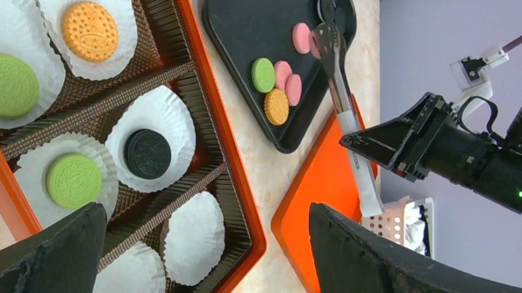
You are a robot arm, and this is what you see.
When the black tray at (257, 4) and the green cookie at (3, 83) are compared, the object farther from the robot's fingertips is the black tray.
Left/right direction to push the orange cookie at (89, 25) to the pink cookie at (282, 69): right.
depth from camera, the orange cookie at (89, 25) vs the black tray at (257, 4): closer
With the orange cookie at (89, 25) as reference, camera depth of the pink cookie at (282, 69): farther.
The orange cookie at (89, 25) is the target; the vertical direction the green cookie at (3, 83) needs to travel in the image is up.
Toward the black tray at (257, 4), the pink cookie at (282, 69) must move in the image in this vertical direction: up.
